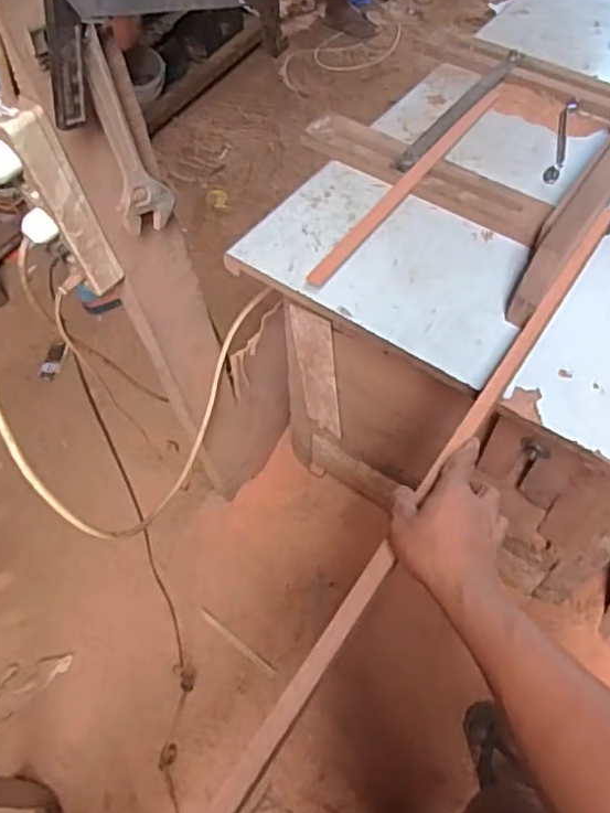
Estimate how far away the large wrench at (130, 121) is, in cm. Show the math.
Edges: (90, 25), (141, 233)
Actual span across the view ≈ 21.1 cm
Span in pixels = √((141 - 90)² + (233 - 25)²) = 214 px
Focal length ≈ 630 px
Distance = focal length · actual span / span in pixels = 630 · 21.1 / 214 = 62.1 cm
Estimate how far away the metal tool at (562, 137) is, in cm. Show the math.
Edges: (572, 100), (549, 185)
Actual span across the view ≈ 13.6 cm
Span in pixels = √((572 - 549)² + (185 - 100)²) = 88 px
Distance = focal length · actual span / span in pixels = 630 · 13.6 / 88 = 97.4 cm
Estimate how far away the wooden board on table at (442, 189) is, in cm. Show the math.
Edges: (308, 124), (540, 227)
Actual span across the view ≈ 37.2 cm
Span in pixels = √((540 - 308)² + (227 - 124)²) = 254 px
Distance = focal length · actual span / span in pixels = 630 · 37.2 / 254 = 92.3 cm
